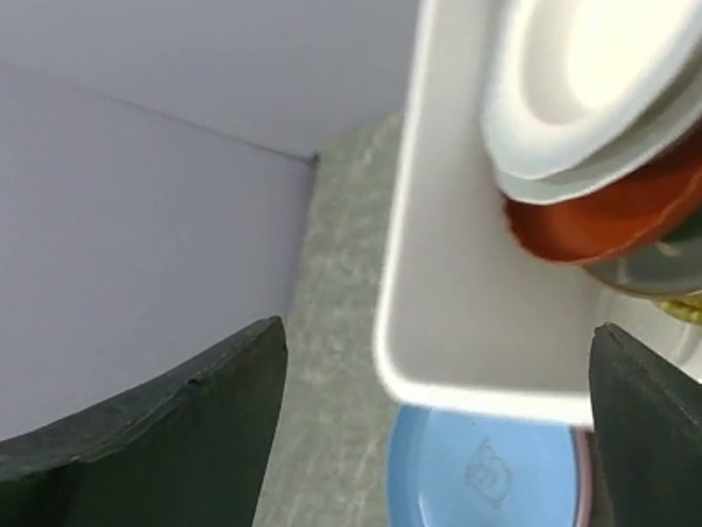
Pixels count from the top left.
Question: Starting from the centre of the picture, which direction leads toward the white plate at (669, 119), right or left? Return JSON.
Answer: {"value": "right"}

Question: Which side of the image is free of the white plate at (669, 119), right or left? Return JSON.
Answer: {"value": "left"}

